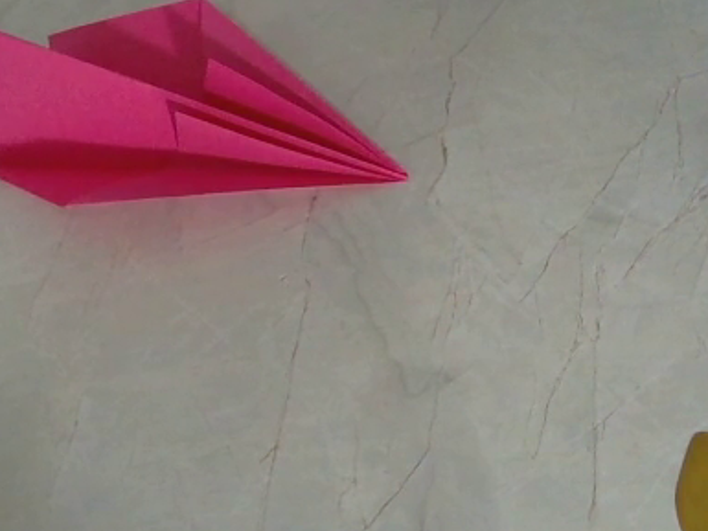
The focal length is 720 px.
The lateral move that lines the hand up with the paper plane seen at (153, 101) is 6.3 centimeters left.
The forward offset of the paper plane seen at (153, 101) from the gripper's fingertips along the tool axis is 21.4 centimeters.
